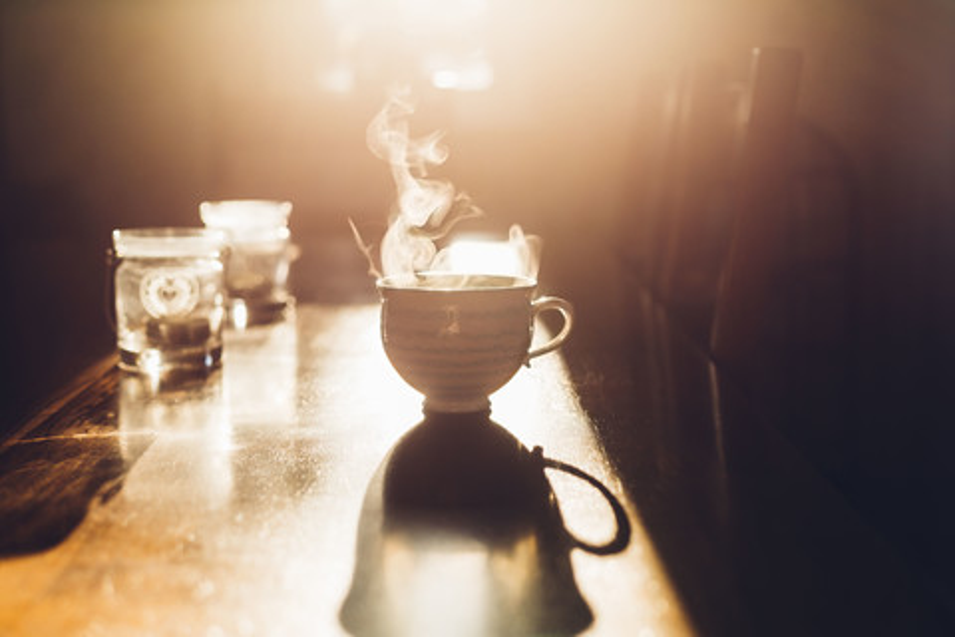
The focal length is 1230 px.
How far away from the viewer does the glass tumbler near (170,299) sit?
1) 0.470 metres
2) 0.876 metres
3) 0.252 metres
2
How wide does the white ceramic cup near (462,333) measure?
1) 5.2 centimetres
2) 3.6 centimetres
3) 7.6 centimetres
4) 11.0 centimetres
4
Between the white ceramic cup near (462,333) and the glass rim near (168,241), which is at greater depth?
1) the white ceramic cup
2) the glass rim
2
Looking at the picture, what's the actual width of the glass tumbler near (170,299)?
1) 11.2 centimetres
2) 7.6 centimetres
2
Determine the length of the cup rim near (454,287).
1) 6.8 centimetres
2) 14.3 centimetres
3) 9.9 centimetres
3
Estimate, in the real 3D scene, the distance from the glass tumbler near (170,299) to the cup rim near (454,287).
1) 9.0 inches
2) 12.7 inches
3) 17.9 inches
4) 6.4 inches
1
